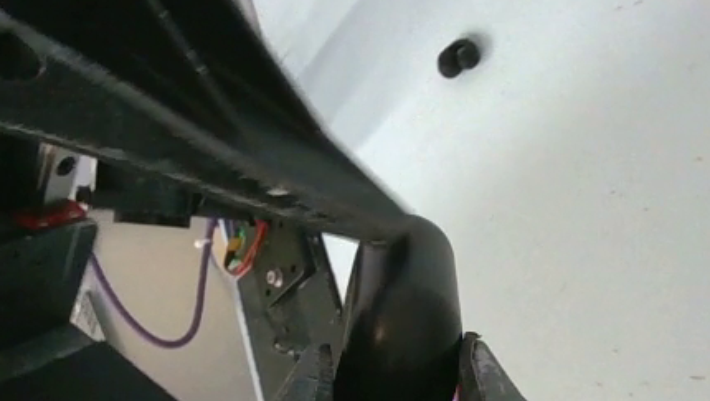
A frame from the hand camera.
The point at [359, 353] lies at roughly 13.2 centimeters from the camera.
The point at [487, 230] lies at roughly 40.9 centimeters from the camera.
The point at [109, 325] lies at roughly 85.2 centimeters from the camera.
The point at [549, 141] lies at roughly 38.2 centimeters from the camera.
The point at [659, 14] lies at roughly 33.9 centimeters from the camera.
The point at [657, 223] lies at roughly 32.6 centimeters from the camera.
